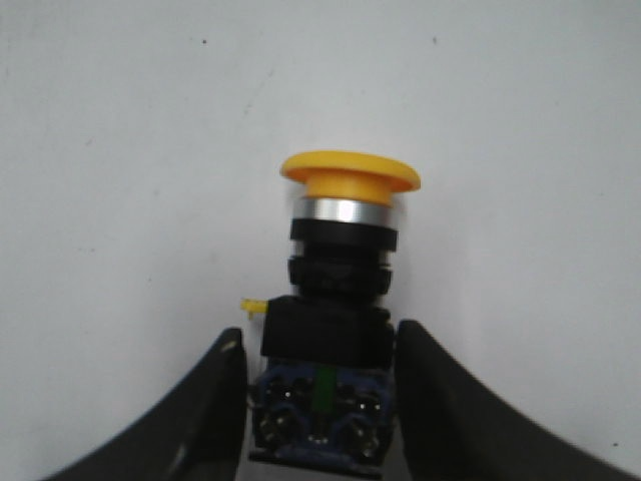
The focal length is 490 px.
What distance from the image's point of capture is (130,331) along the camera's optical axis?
0.149 meters

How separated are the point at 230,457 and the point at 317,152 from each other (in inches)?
2.76

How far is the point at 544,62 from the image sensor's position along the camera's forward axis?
16.1 cm

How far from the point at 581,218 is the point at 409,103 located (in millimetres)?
66

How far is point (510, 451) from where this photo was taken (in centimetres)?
6.6

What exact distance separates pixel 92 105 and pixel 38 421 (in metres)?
0.095

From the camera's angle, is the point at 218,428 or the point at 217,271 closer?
the point at 218,428

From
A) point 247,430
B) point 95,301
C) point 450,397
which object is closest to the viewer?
point 450,397

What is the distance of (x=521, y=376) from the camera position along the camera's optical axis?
0.505 feet

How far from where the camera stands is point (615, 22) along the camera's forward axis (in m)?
0.162

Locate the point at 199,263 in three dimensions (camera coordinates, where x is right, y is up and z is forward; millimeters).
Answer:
(-36, -10, 152)

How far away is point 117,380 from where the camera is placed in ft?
0.485

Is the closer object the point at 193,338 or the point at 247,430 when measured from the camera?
the point at 247,430

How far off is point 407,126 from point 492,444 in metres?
0.109

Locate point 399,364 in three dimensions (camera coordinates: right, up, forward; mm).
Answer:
(18, -29, 106)

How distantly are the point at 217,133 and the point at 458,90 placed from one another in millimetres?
78

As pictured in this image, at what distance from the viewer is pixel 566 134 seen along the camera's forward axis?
0.159m

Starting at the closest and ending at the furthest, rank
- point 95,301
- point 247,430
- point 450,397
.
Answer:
point 450,397 < point 247,430 < point 95,301

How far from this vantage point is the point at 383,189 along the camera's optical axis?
0.411 ft

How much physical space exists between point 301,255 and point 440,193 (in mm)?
56

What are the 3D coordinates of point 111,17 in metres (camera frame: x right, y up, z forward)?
(-0.064, 0.065, 0.154)

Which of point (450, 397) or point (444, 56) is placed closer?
point (450, 397)

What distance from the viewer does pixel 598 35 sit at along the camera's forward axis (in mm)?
162
